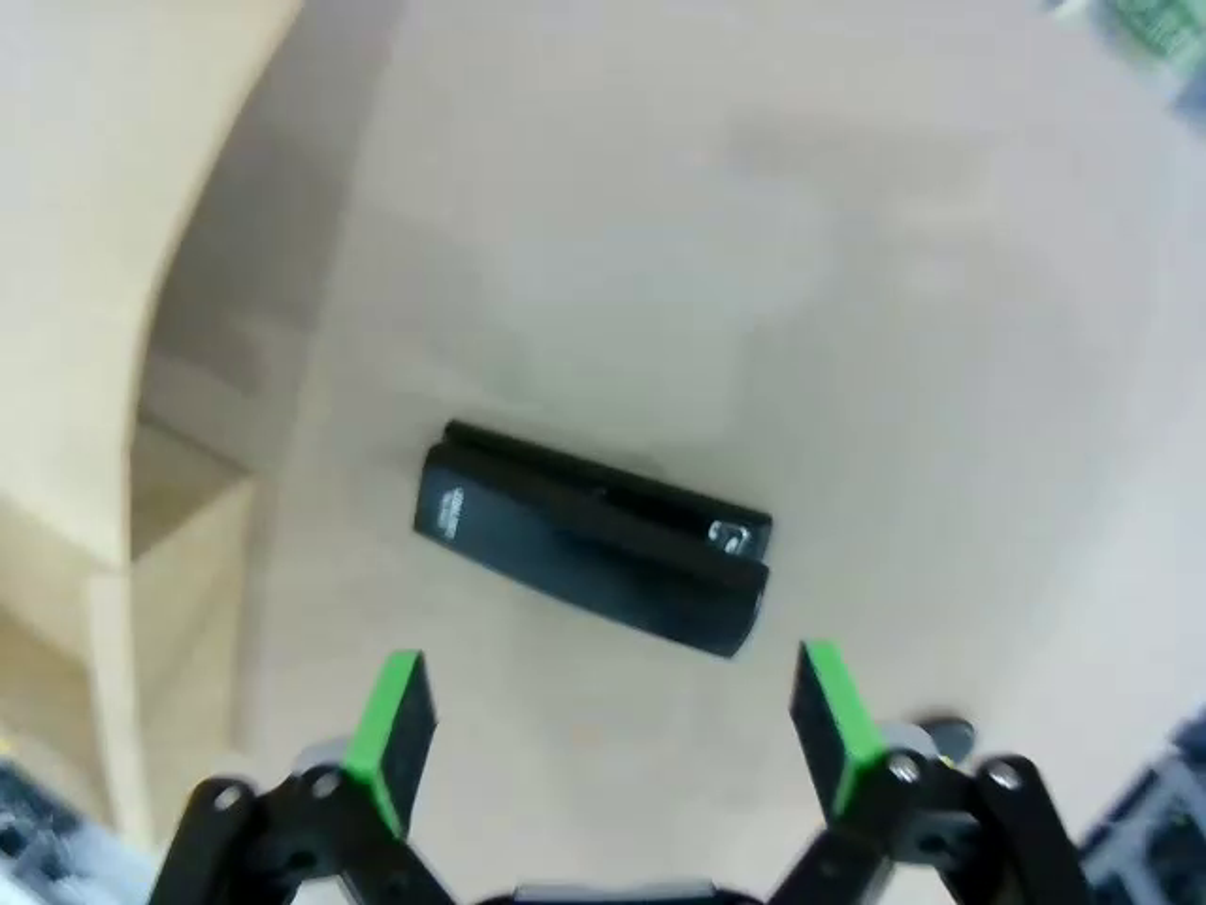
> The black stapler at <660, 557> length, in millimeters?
107 millimeters
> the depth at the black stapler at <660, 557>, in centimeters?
19.2 centimeters
